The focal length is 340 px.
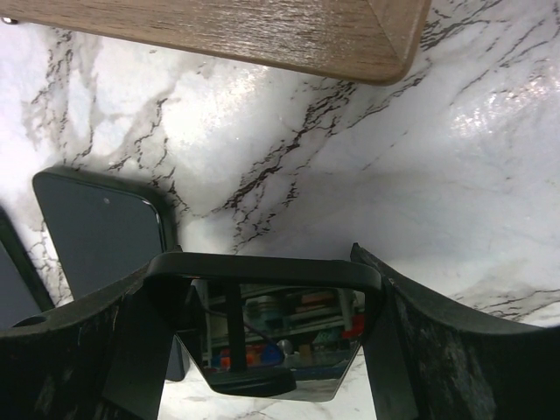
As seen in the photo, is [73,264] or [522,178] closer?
[522,178]

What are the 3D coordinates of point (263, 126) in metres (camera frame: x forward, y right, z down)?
(0.132, -0.007, -0.033)

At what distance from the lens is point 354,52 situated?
90 mm

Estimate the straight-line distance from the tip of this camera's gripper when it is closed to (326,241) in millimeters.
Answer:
27

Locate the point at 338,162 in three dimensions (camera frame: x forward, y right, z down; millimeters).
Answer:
(132, 21, -19)

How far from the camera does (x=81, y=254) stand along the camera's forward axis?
0.183 metres

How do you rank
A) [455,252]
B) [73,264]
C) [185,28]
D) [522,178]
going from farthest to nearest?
[73,264] → [455,252] → [522,178] → [185,28]

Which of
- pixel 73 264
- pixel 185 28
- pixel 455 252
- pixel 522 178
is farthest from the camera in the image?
pixel 73 264

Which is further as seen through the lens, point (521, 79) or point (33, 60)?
point (33, 60)

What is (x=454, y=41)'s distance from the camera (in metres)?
0.104

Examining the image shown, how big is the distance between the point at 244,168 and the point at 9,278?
0.181m

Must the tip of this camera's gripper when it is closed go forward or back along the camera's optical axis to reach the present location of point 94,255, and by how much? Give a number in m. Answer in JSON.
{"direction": "forward", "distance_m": 0.032}

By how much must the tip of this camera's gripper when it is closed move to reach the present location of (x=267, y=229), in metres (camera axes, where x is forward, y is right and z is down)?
(0.007, -0.001, -0.012)

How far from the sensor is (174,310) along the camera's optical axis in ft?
0.381

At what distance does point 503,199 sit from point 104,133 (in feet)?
0.540

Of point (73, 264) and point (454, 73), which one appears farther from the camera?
point (73, 264)

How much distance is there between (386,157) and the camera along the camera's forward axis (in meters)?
0.127

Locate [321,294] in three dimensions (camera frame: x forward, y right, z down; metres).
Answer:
(0.105, 0.012, 0.025)

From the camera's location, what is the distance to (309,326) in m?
0.119

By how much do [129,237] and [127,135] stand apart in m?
0.050

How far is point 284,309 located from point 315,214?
4.7 centimetres

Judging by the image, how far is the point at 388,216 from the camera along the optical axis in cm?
13.8

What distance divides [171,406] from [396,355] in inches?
9.31

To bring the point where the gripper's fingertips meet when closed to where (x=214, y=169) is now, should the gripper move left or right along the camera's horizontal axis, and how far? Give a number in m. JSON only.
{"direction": "left", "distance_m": 0.023}

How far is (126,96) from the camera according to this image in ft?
0.459

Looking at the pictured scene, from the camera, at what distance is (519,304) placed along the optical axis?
0.144 m

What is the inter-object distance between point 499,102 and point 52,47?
0.168m
